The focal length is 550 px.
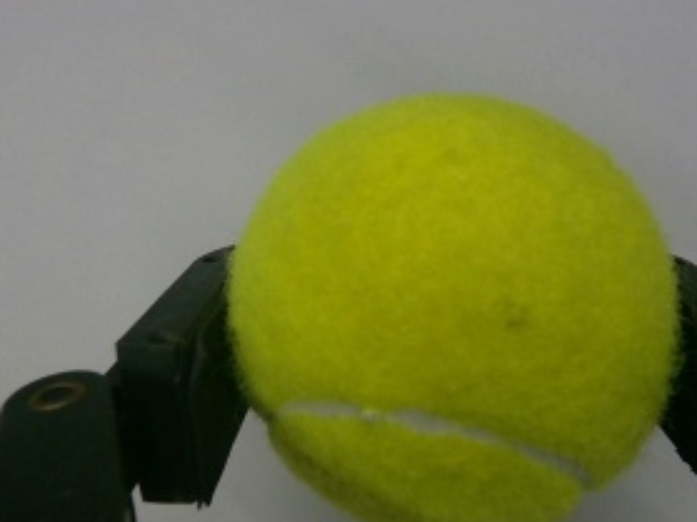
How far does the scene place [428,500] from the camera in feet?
0.21

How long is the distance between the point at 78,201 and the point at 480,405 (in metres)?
0.14

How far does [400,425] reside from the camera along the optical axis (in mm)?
62

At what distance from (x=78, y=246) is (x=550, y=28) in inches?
6.15

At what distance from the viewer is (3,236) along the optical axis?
0.536 feet

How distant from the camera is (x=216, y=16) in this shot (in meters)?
0.18

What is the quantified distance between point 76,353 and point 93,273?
0.02 m

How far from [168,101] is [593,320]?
0.15m

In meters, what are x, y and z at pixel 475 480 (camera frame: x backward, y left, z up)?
(-0.063, -0.015, -0.026)

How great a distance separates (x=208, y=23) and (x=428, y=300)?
0.505 ft

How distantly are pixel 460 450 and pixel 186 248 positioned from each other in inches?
4.44

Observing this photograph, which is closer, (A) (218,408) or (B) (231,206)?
(A) (218,408)

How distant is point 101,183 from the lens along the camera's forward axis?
0.17m

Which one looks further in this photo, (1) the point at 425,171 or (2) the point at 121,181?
(2) the point at 121,181

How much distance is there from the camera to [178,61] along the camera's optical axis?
0.577 feet

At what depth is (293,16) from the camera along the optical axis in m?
0.18

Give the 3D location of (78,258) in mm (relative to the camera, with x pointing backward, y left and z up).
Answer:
(-158, 75, 1)

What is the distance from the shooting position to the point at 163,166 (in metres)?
0.17

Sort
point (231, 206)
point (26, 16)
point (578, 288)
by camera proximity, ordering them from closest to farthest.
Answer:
point (578, 288)
point (231, 206)
point (26, 16)

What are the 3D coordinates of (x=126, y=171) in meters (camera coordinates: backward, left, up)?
(-0.165, 0.065, 0.027)

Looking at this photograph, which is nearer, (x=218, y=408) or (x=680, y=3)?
(x=218, y=408)

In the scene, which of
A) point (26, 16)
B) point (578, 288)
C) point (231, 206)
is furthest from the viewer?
point (26, 16)

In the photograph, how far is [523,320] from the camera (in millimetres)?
60
